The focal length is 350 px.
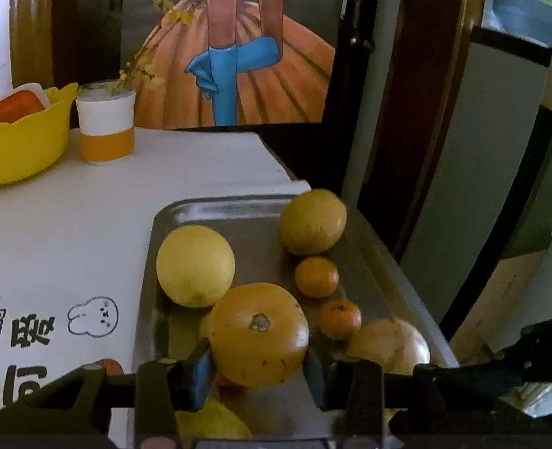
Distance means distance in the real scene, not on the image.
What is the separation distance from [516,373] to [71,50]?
0.826m

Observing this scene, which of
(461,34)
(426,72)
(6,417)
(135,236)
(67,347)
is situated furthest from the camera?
(426,72)

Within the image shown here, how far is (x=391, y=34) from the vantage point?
0.883 meters

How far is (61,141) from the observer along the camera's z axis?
1.308 ft

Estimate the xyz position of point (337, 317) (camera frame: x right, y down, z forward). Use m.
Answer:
(0.041, 0.061, 0.219)

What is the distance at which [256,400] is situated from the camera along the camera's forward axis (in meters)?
0.184

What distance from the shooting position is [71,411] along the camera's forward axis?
61 millimetres

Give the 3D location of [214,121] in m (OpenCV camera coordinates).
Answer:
(-0.161, -0.275, 0.884)

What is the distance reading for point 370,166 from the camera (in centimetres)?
107.9

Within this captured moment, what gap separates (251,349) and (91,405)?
76 mm

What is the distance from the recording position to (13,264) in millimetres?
248

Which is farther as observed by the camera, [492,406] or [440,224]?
[440,224]

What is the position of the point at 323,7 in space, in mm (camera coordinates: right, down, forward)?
(138, -618, 833)

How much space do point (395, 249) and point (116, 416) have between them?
94.0cm

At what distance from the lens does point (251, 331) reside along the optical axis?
13.7 centimetres

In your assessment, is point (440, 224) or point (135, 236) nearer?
point (135, 236)

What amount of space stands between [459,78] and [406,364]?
758 millimetres

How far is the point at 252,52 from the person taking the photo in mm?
823

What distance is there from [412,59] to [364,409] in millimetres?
974

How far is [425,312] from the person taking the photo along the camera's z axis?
237mm

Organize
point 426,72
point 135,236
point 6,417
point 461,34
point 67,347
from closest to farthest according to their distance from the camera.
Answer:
1. point 6,417
2. point 67,347
3. point 135,236
4. point 461,34
5. point 426,72

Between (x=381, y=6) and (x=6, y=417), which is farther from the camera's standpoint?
(x=381, y=6)

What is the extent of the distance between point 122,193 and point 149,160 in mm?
98
